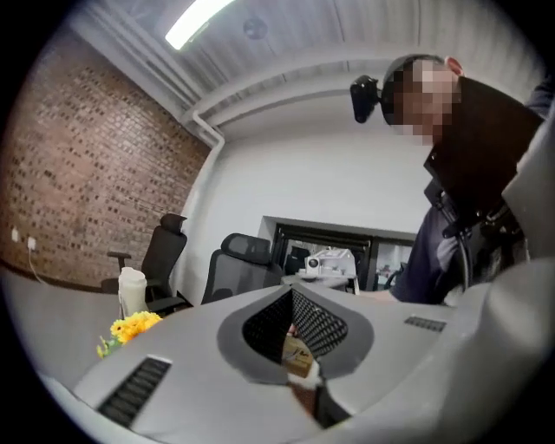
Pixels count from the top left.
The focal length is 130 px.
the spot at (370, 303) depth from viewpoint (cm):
6.8
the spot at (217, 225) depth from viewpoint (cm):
135.5
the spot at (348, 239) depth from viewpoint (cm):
104.2
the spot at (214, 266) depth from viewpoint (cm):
81.5
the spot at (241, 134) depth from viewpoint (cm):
177.1
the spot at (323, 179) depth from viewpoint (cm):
105.5
